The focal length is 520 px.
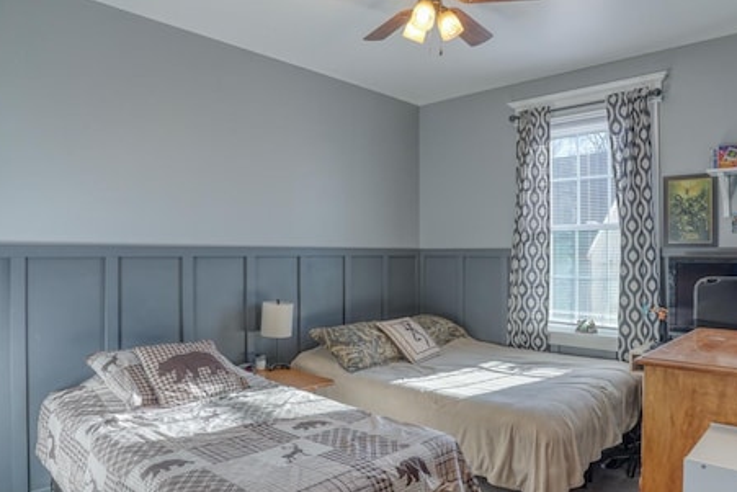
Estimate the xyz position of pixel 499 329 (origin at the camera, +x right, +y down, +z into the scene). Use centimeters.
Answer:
(116, 74, 456)

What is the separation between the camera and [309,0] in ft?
10.2

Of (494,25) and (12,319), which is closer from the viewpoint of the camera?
(12,319)

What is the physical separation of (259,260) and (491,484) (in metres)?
2.20

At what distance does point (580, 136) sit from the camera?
13.7 feet

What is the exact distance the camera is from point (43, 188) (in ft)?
9.73

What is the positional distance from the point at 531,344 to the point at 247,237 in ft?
8.01

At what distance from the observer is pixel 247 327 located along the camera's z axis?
382 cm

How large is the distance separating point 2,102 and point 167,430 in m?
1.93

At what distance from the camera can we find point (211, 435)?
2.22 metres

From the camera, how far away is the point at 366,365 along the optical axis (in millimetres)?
3763

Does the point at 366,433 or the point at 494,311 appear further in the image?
the point at 494,311

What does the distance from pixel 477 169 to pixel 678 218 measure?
1746mm

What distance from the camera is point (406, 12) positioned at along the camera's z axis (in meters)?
2.68

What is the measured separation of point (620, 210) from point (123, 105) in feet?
11.3

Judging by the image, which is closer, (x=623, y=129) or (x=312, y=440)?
(x=312, y=440)

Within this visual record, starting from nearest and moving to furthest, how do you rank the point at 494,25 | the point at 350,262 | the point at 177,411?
the point at 177,411 → the point at 494,25 → the point at 350,262

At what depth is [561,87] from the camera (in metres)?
4.23

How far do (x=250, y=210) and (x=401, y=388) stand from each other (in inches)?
66.9

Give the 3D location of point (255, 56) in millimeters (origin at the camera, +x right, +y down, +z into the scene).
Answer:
(-818, -1380, 3953)

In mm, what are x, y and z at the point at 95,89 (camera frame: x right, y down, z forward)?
(-1581, -906, 3181)

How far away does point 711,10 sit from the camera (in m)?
3.11

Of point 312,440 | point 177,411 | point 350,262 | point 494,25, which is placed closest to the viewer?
point 312,440
